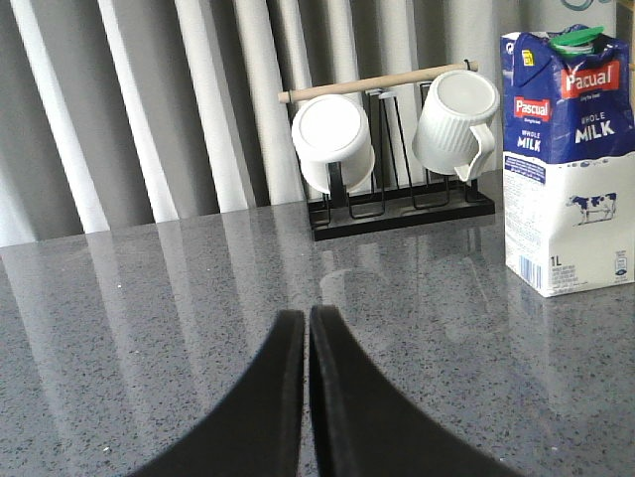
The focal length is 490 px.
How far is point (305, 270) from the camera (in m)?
0.51
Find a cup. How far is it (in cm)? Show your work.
Location: (452, 143)
Edge pixels: (444, 174), (476, 72)
Size in the image = √((476 − 444)² + (174 − 72)²) = 107 px
Real size ≈ 11.8 cm
Depth = focal length × real size / size in the image = 490 × 11.8 / 107 = 54.0 cm
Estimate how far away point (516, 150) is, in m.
0.40
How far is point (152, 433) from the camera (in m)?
0.31
